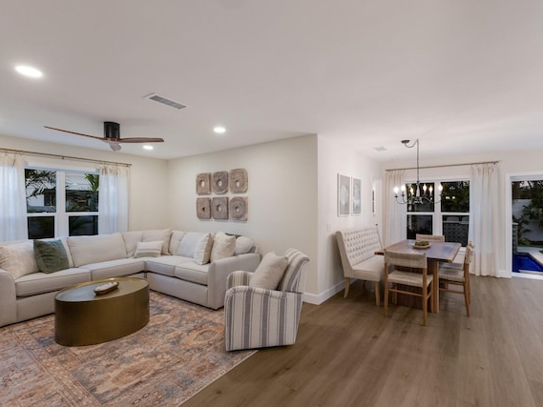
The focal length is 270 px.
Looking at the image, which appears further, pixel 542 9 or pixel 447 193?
pixel 447 193

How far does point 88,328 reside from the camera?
277 cm

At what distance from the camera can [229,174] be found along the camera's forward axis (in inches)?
195

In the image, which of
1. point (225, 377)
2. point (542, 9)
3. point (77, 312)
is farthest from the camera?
point (77, 312)

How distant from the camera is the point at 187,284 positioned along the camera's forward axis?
153 inches

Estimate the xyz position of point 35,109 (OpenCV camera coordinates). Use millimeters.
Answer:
(-2513, -1008, 2983)

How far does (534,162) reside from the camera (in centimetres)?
495

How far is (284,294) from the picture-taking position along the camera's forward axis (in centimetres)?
267

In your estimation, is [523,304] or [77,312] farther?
[523,304]

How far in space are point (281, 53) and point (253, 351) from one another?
102 inches

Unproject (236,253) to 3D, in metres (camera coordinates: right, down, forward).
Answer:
(-0.54, 0.76, 4.21)

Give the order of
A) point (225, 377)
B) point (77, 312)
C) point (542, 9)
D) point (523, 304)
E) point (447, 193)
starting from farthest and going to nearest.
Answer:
point (447, 193)
point (523, 304)
point (77, 312)
point (225, 377)
point (542, 9)

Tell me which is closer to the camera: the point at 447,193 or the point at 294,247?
the point at 294,247

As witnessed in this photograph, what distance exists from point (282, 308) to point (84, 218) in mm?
4257

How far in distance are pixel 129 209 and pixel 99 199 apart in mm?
543

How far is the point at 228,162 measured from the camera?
16.4ft

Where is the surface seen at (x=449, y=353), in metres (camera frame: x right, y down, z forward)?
(1.70, 1.42, 2.55)

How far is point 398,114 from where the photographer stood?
3.11 metres

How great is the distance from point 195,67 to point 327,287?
3427mm

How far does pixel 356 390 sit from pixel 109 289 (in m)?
2.65

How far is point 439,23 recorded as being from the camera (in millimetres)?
1550

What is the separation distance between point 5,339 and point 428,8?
4.62 m

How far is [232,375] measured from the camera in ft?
7.44
